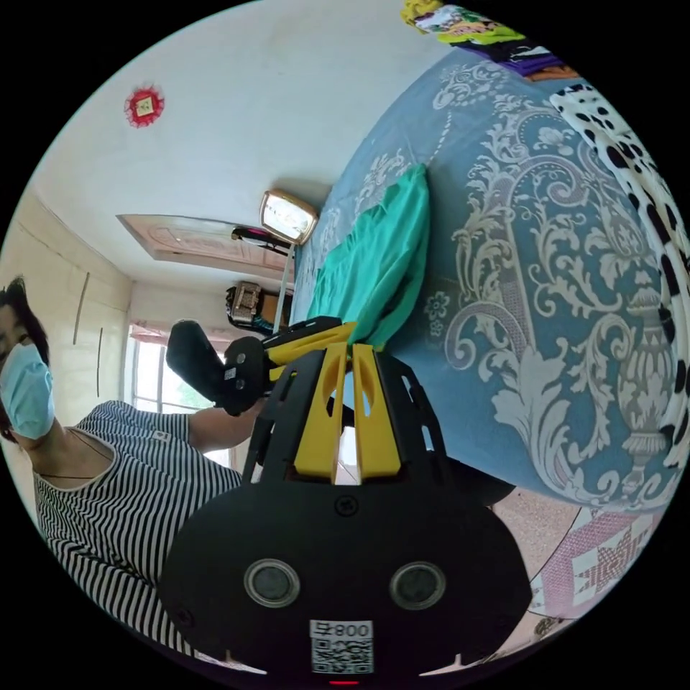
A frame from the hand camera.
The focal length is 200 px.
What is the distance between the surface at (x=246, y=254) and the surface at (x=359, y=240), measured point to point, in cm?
260.6 centimetres
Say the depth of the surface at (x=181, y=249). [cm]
219.8 centimetres
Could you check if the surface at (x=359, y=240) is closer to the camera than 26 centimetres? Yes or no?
no
